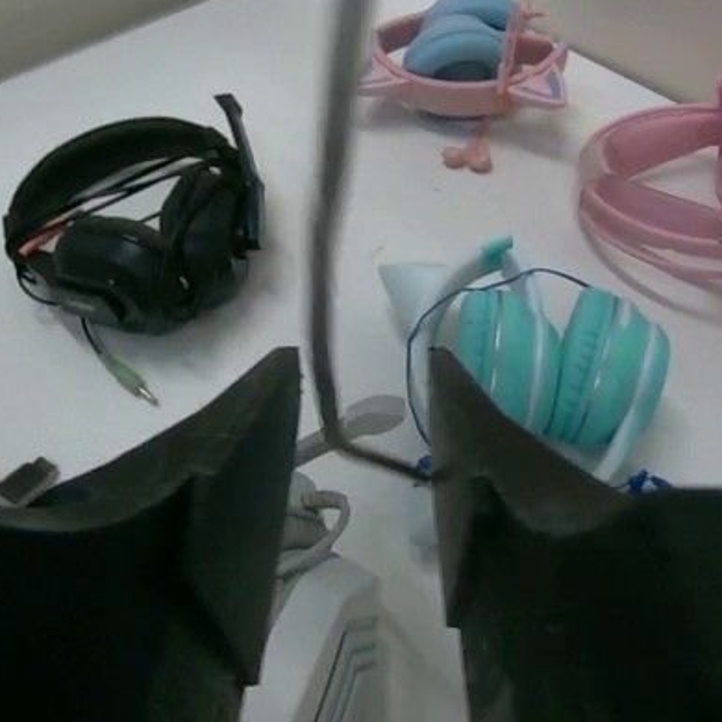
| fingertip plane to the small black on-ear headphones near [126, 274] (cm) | 18 |
